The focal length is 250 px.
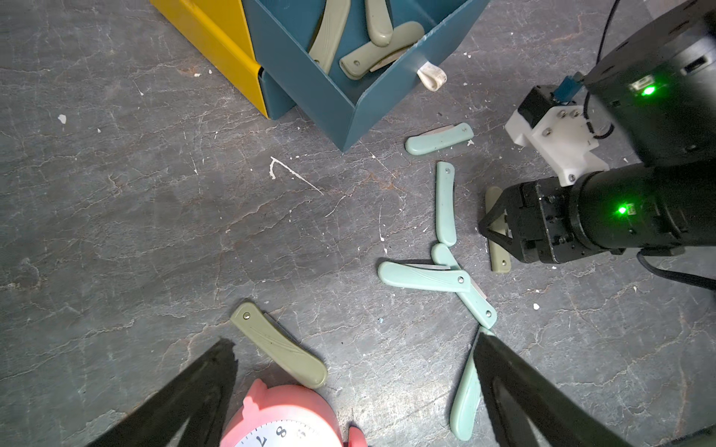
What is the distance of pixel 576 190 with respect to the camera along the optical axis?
195 millimetres

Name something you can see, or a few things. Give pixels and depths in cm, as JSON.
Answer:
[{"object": "floor", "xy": [154, 232], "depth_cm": 23.7}]

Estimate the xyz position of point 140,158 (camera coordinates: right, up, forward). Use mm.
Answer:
(-218, 53, 252)

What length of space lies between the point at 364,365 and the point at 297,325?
0.246 ft

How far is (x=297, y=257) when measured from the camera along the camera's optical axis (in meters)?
0.26

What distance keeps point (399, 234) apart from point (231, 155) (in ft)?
0.66

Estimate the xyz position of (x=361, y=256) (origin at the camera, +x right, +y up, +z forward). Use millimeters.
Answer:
(5, -43, 268)

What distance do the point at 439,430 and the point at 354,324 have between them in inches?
4.81

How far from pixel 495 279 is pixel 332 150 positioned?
236 mm

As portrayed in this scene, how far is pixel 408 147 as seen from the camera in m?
0.31

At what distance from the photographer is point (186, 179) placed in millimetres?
255

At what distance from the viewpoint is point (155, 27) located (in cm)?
29.2

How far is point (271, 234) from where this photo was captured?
10.10 inches

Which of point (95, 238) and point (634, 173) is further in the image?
point (95, 238)

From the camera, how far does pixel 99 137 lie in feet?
0.82

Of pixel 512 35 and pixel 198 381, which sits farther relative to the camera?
pixel 512 35

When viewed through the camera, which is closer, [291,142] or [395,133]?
[291,142]

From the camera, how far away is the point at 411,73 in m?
0.20
